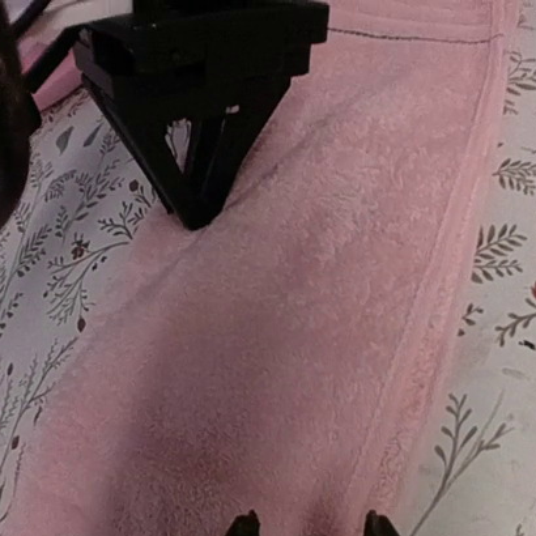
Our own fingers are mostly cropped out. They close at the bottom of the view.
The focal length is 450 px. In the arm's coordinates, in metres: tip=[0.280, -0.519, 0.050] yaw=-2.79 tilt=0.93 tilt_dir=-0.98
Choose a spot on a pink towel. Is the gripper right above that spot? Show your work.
Pink towel: at (263, 360)
Spot straight below the gripper: (349, 525)
Gap right in the picture ≈ -0.028 m
Gap up in the picture ≈ 0.056 m
Picture right, in the arm's axes = (cos(yaw), sin(yaw)) = (cos(-2.79), sin(-2.79)) = (-0.939, -0.344)
Picture up, in the arm's axes = (-sin(yaw), cos(yaw)) = (0.344, -0.939)
Move = gap right × picture right + gap up × picture up = -0.028 × (-0.939, -0.344) + 0.056 × (0.344, -0.939) = (0.046, -0.043) m
Target = tip + move = (0.280, -0.519) + (0.046, -0.043) = (0.326, -0.562) m
Distance to move = √(0.046² + (-0.043)²) = 0.063 m
Lined up (within 0.02 m)? 0.063 ≥ 0.02, so no
